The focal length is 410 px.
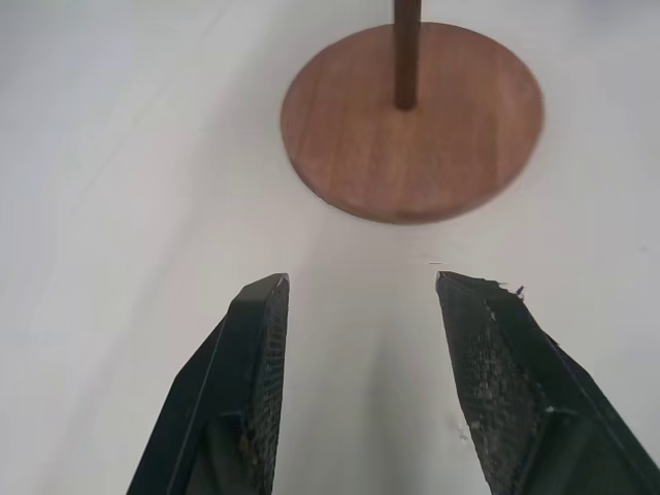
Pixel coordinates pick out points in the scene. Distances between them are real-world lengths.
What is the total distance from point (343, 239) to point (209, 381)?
0.140 meters

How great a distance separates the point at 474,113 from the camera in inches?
8.11

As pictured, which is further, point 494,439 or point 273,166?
point 273,166

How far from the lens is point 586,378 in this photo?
0.063 metres

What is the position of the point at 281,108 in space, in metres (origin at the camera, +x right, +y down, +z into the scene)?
(-0.027, -0.079, 0.230)

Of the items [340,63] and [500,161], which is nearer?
[500,161]

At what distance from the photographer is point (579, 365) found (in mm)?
64

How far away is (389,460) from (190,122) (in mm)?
214

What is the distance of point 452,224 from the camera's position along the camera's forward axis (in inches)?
7.70

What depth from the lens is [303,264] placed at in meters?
0.195

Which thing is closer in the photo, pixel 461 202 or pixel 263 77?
pixel 461 202

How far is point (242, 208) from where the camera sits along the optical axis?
215 millimetres

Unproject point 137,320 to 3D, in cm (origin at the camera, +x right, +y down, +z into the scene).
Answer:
(-9.1, 3.4, 19.4)

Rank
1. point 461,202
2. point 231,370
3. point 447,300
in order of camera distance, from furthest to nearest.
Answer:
1. point 461,202
2. point 447,300
3. point 231,370

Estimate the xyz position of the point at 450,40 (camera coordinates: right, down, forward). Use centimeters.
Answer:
(7.0, -12.0, 23.2)

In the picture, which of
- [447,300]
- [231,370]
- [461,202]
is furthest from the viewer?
[461,202]

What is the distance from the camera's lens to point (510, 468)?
0.066m

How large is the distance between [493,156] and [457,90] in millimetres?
47

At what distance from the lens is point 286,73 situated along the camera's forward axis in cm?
25.7

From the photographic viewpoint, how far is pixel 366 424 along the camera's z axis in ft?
0.479

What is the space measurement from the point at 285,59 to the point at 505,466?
0.258 metres

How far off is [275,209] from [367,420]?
0.113 meters

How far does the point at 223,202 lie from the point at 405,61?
116mm
